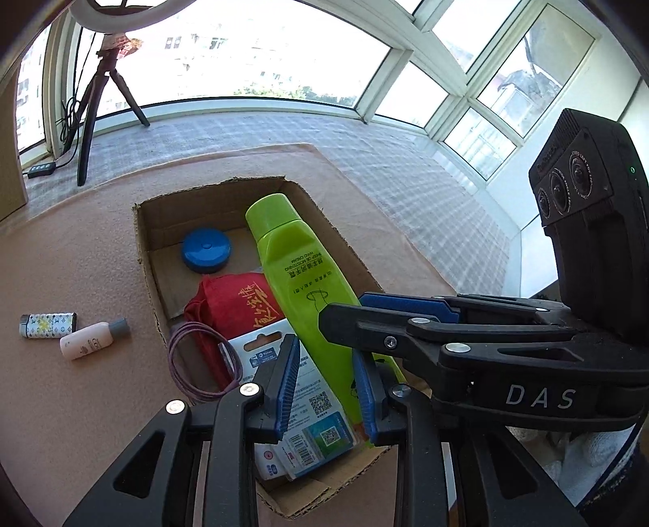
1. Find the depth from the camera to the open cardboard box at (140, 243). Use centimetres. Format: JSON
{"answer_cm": 15.2}
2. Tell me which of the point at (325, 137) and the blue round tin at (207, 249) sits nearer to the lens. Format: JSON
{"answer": "blue round tin at (207, 249)"}
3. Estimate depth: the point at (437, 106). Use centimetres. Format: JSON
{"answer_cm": 106.6}
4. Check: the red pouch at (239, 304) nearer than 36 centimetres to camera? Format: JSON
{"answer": true}
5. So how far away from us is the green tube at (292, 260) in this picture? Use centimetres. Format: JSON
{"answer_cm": 12.7}
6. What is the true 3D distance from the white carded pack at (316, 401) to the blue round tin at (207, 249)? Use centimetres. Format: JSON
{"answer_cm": 16.7}
